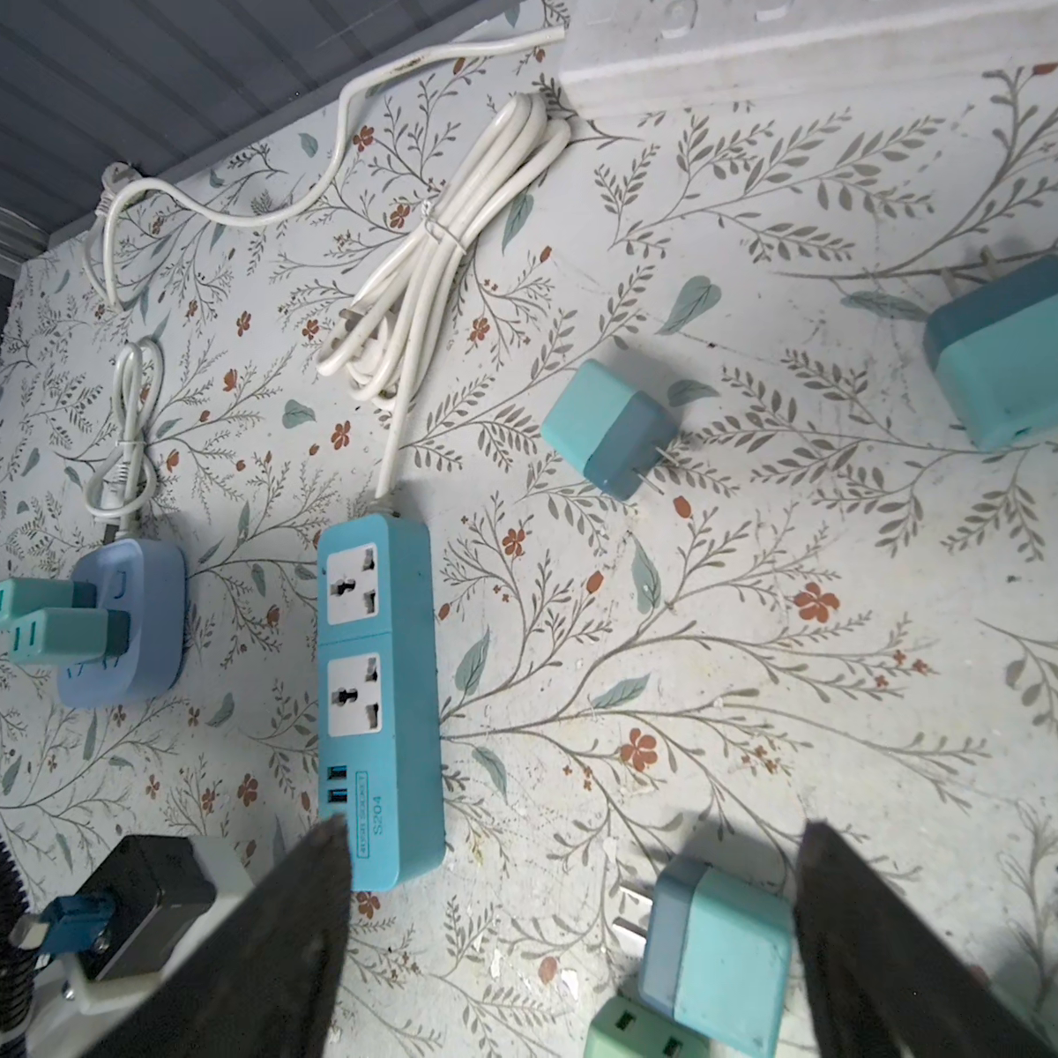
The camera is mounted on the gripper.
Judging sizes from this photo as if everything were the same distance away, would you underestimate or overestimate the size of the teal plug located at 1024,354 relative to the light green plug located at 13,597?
overestimate
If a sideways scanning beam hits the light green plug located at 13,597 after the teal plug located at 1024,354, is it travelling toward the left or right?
left
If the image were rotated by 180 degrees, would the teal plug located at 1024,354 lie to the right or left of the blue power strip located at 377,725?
left
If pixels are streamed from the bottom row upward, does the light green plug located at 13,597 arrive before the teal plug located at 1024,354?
yes
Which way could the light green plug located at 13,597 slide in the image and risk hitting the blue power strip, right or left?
right
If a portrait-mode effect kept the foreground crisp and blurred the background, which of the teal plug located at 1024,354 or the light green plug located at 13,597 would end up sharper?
the teal plug
